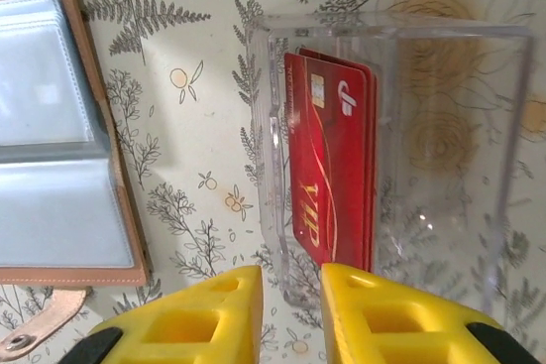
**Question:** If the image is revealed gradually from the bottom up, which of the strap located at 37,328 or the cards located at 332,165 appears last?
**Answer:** the cards

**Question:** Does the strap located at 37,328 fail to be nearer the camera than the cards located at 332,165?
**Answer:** yes

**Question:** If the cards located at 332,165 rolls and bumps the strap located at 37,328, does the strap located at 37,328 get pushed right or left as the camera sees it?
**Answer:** left

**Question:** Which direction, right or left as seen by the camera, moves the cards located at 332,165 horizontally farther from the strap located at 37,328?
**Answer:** right

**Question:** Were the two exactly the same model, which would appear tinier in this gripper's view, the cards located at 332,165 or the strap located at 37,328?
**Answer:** the strap

